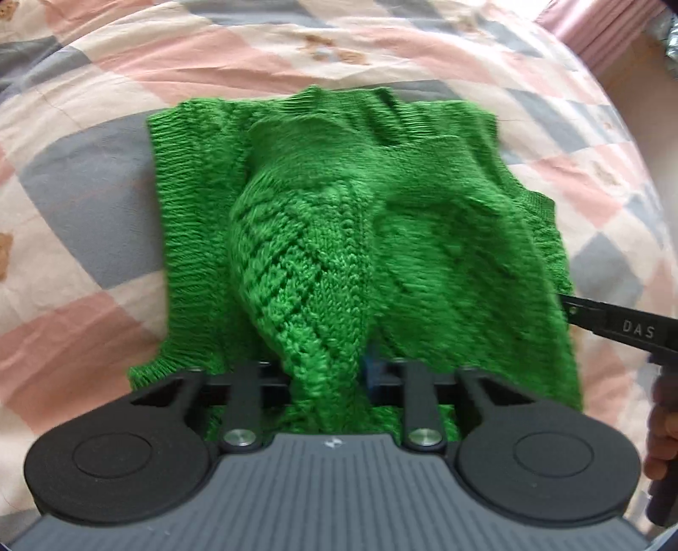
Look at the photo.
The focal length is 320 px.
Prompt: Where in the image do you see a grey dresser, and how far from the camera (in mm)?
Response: I can't answer that: there isn't a grey dresser in the photo.

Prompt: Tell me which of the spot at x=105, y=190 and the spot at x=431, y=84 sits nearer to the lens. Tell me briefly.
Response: Pretty sure it's the spot at x=105, y=190.

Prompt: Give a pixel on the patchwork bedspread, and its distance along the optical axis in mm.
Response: x=85, y=199, 146 millimetres

